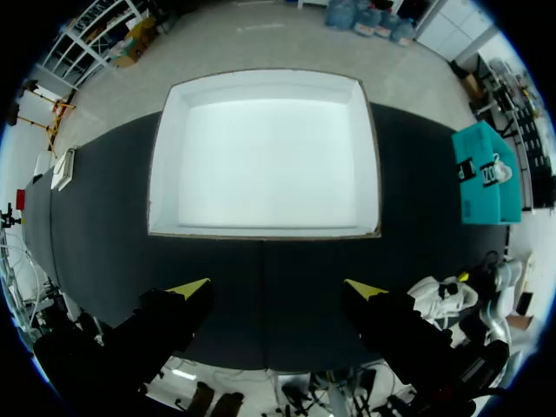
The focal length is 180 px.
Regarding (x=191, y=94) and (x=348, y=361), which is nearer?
(x=191, y=94)

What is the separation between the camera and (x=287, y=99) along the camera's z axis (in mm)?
353

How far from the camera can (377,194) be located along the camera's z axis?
254 mm

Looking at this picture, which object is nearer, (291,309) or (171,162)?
(171,162)

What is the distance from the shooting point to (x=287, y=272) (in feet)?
1.15

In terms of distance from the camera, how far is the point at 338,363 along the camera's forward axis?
1.144 ft

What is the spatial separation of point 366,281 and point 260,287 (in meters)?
0.23

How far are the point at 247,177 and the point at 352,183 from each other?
21.2 cm

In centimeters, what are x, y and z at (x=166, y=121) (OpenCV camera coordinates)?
(-21.6, -17.7, 27.3)

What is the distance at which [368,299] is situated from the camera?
2.91 inches

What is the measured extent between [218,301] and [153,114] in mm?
505

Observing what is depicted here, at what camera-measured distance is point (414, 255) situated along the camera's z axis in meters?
0.35

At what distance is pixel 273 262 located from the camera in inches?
13.83

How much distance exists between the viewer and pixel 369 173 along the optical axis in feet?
0.92

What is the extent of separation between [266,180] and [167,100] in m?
0.26

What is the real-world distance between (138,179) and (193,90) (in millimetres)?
251

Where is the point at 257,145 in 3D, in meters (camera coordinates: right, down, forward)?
(-0.042, -0.137, 0.353)

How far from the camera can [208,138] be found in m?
0.35

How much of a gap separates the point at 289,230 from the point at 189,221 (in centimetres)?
20.6

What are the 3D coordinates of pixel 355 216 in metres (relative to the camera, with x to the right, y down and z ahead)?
(0.156, 0.007, 0.349)
